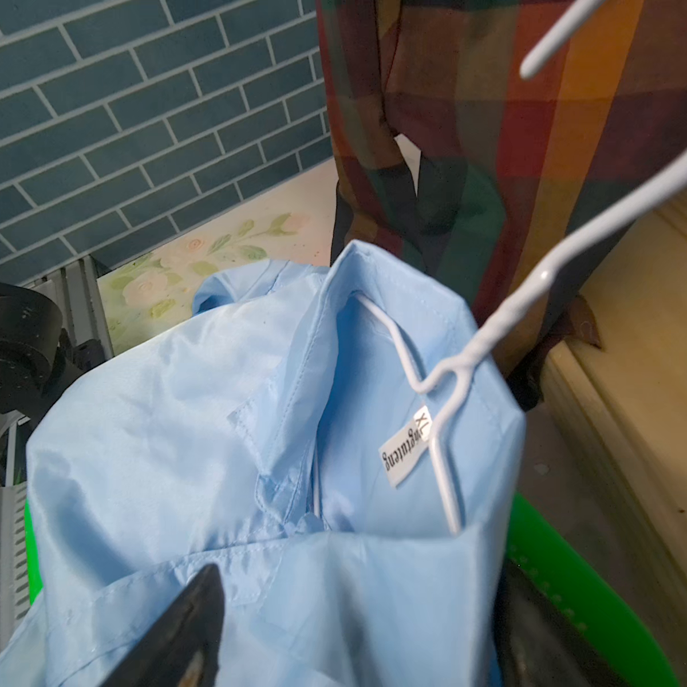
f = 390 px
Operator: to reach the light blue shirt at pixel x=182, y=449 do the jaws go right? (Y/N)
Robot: N
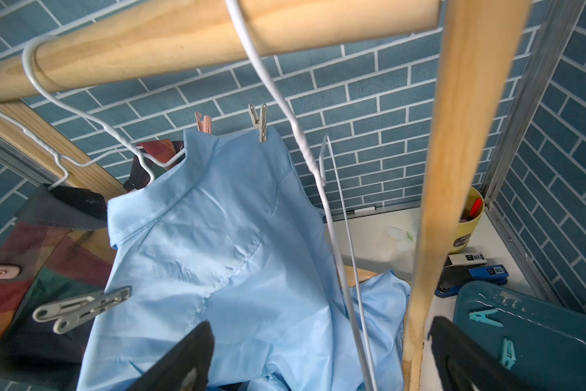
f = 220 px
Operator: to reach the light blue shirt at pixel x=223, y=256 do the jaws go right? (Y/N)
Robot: N
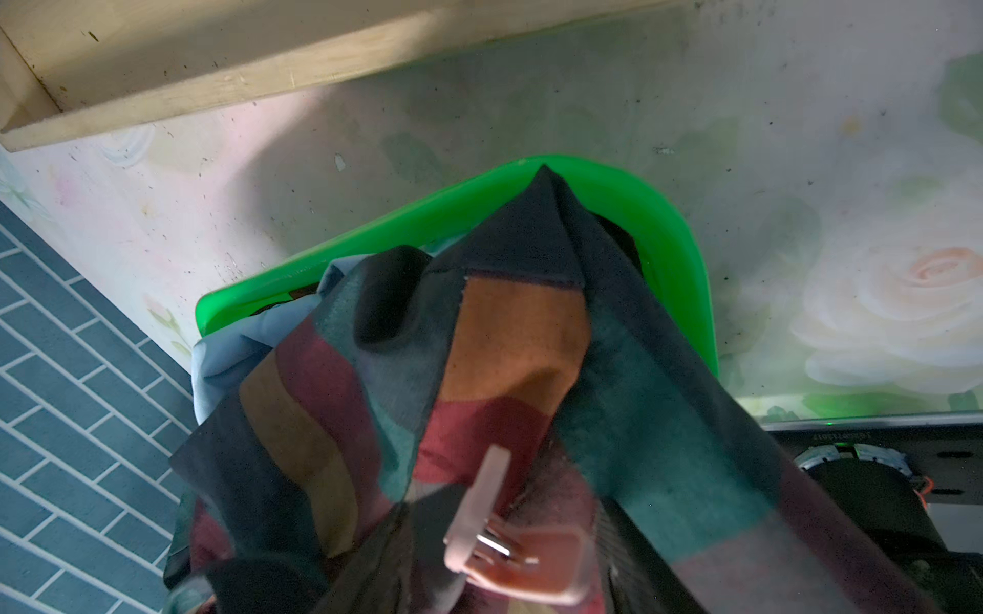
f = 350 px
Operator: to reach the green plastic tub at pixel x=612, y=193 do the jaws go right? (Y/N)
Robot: Y
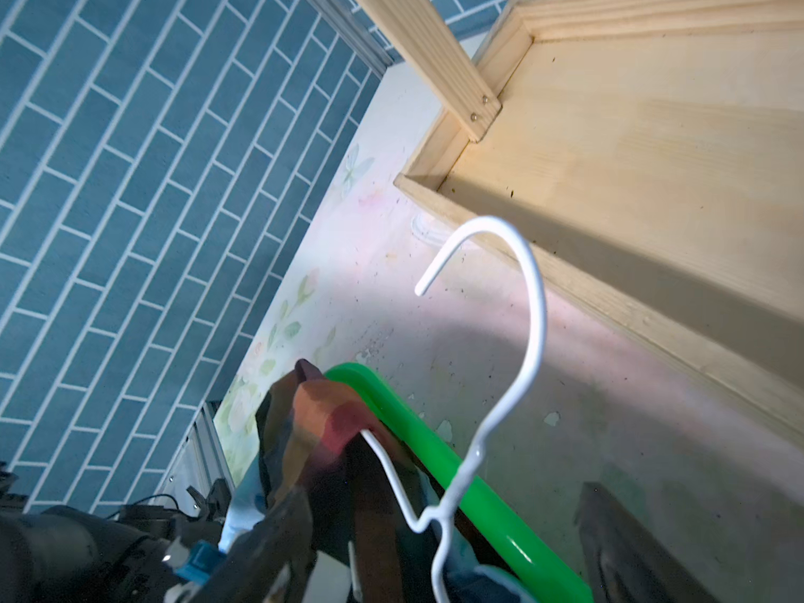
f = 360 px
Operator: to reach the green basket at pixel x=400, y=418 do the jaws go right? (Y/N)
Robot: N
